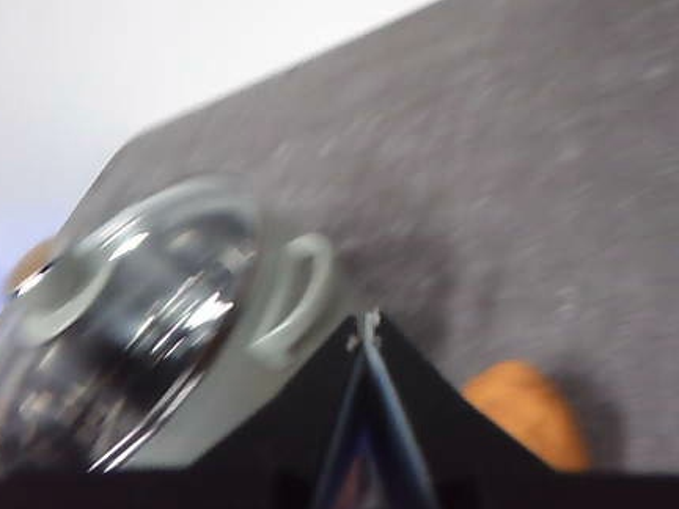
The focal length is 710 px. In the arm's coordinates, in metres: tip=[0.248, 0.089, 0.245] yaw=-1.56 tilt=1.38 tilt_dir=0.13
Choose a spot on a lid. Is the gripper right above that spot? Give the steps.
Lid: at (113, 330)
Where the gripper would land: below the picture
Gap right in the picture ≈ -0.281 m
Gap up in the picture ≈ 0.259 m
Picture right, in the arm's axes = (cos(yaw), sin(yaw)) = (cos(-1.56), sin(-1.56)) = (0.011, -1.000)
Picture up, in the arm's axes = (-sin(yaw), cos(yaw)) = (1.000, 0.011)
Move = gap right × picture right + gap up × picture up = -0.281 × (0.011, -1.000) + 0.259 × (1.000, 0.011) = (0.256, 0.284) m
New position = tip + move = (0.248, 0.089) + (0.256, 0.284) = (0.504, 0.373) m
Length of the move = √(0.256² + 0.284²) = 0.382 m
Lined up (within 0.02 m)? 0.382 ≥ 0.02, so no
